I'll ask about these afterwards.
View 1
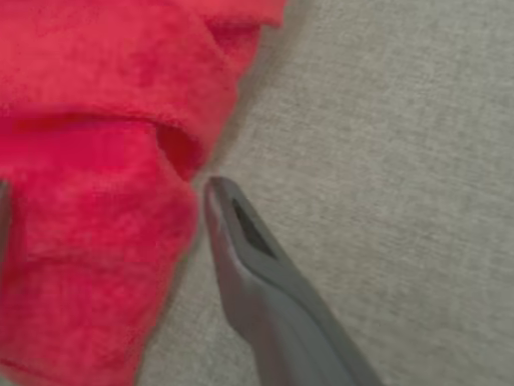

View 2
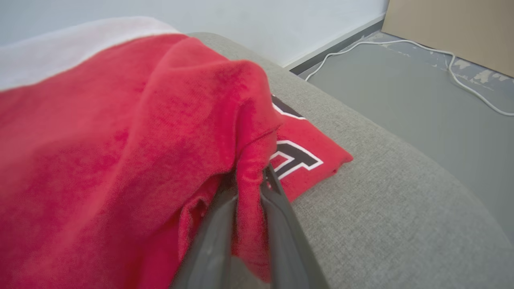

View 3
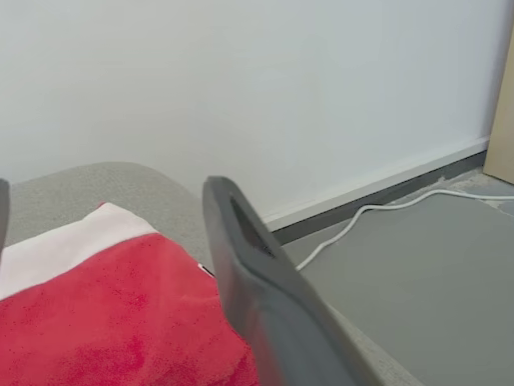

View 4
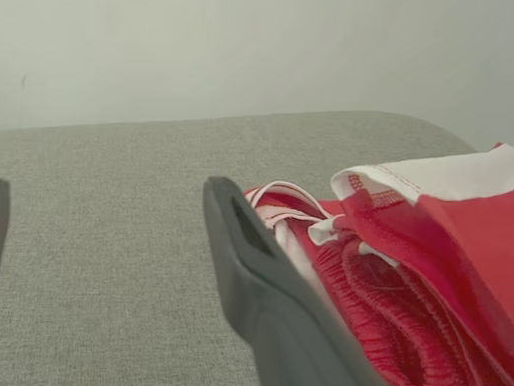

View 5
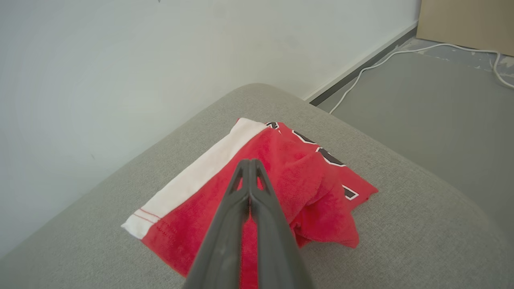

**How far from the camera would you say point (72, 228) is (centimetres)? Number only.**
27

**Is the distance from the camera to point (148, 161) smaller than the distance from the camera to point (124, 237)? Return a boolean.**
False

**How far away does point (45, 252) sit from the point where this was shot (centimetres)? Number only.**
25

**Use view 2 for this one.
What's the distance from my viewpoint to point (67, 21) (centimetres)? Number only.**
34

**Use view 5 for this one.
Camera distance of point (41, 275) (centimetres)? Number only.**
22

